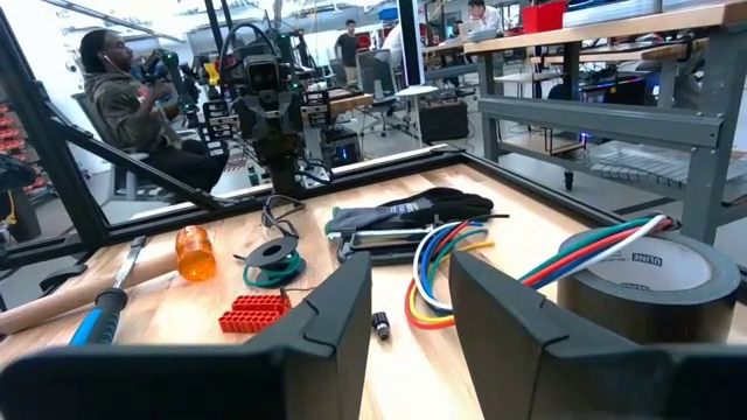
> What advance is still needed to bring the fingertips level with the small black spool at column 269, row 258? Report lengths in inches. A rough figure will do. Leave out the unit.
13
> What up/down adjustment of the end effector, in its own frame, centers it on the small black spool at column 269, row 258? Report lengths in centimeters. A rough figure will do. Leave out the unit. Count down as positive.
17
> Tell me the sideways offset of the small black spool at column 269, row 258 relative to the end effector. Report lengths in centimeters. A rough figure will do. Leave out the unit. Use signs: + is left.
14
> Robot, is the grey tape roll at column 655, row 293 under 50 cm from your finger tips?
Yes
